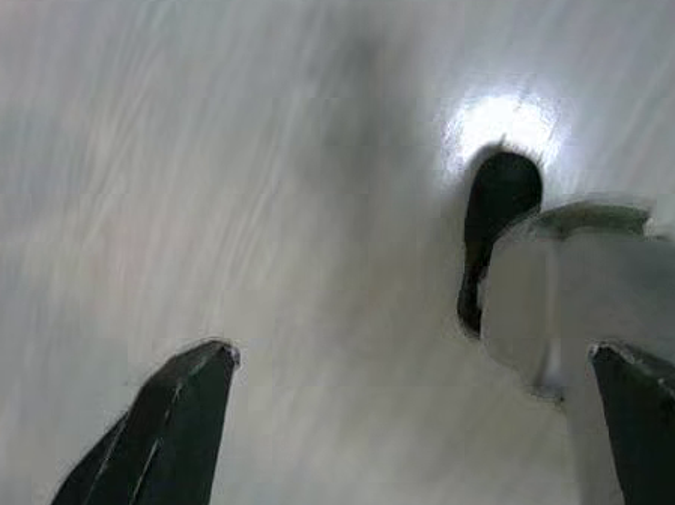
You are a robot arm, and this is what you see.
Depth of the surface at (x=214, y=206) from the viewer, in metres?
0.636
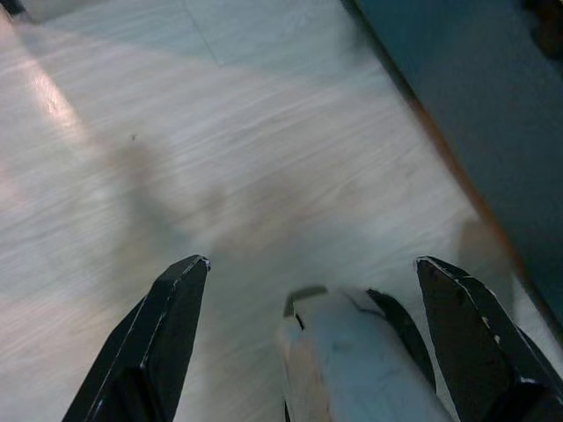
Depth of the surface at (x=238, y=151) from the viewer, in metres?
0.474
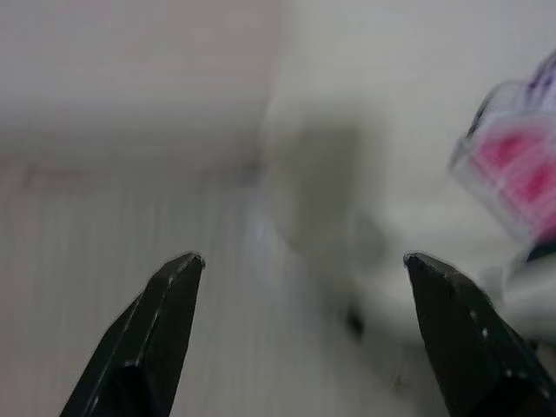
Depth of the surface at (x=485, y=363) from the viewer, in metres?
0.069
